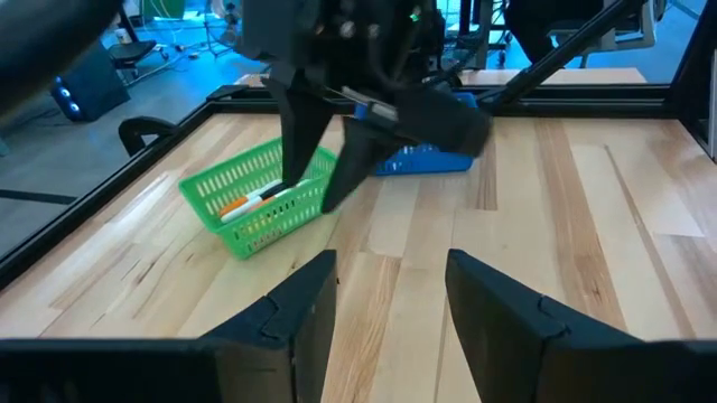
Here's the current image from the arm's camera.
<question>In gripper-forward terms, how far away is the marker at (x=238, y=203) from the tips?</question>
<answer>30.0 centimetres</answer>
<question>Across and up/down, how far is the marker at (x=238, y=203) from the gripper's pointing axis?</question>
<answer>15.4 centimetres left, 8.6 centimetres down</answer>
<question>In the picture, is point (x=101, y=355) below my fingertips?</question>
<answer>yes</answer>
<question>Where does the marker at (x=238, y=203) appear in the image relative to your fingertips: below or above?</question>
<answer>above</answer>
